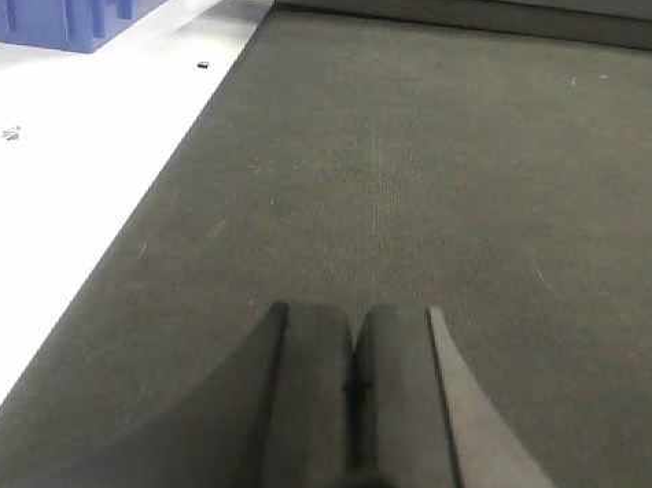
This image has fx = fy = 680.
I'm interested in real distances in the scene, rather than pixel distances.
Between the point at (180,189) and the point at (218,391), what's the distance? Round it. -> ~40 cm.
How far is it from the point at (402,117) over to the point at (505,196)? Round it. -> ~17 cm.
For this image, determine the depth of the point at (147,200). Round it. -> ~46 cm.
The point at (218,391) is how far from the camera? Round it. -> ~9 cm.
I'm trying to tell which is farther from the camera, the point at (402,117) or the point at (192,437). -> The point at (402,117).
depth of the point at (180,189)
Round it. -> ~48 cm.
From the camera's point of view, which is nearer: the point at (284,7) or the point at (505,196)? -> The point at (505,196).
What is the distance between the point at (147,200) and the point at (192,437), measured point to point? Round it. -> ~40 cm.
